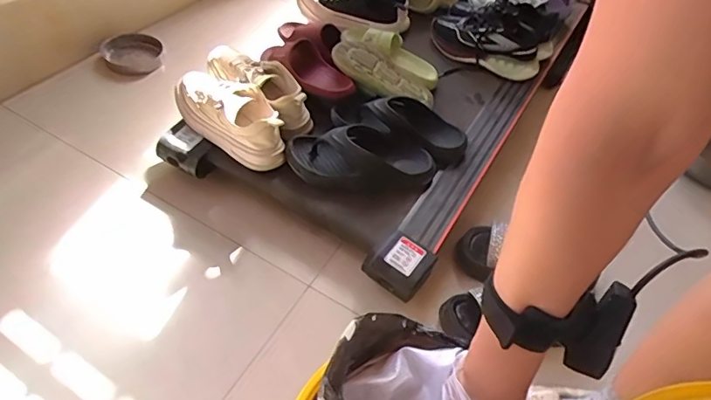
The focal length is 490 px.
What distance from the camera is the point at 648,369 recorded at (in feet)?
1.68

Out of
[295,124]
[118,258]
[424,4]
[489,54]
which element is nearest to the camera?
[118,258]

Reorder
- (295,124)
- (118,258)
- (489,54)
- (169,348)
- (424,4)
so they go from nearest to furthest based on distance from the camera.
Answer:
1. (169,348)
2. (118,258)
3. (295,124)
4. (489,54)
5. (424,4)

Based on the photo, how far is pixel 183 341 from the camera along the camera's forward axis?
0.79 m

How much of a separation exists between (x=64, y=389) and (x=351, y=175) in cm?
56.2

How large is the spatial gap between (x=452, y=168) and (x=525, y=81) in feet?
1.28

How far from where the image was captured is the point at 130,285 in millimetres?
826

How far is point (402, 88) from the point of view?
1.07m

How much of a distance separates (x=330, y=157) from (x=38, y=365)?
1.883ft

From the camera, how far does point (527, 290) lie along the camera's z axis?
333 mm

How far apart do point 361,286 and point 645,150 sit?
2.154ft

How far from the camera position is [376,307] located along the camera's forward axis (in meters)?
0.87

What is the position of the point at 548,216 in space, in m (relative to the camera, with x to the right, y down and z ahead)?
(0.115, 0.010, 0.293)

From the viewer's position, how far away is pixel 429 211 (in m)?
0.92

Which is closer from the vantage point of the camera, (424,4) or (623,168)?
(623,168)

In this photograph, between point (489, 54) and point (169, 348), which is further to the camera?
point (489, 54)

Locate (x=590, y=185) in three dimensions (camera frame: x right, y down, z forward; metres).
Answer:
(0.134, -0.008, 0.279)

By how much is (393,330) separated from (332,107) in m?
0.60

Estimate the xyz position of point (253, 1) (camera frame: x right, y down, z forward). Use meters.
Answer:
(-0.324, -0.633, 1.557)

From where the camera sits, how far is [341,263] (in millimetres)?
900

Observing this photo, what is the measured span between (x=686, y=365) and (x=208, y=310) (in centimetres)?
66.6

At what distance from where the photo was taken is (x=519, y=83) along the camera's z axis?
120.7cm

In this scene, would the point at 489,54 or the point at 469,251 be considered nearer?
the point at 469,251
